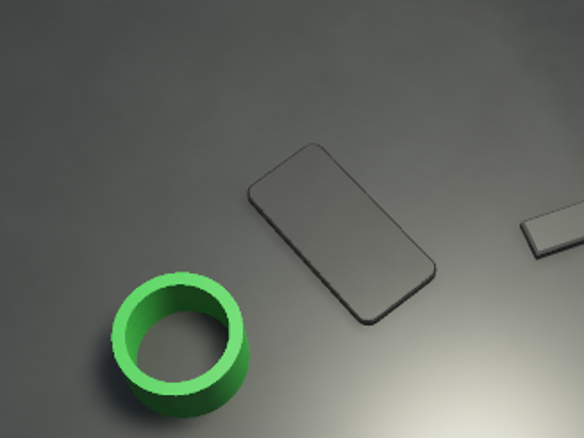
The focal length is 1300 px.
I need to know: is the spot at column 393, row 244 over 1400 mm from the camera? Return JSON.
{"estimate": false}
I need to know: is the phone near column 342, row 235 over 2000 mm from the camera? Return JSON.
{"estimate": false}
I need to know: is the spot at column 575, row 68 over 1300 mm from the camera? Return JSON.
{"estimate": false}
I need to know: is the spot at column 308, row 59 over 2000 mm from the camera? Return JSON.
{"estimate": false}
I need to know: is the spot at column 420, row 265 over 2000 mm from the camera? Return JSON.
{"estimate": false}
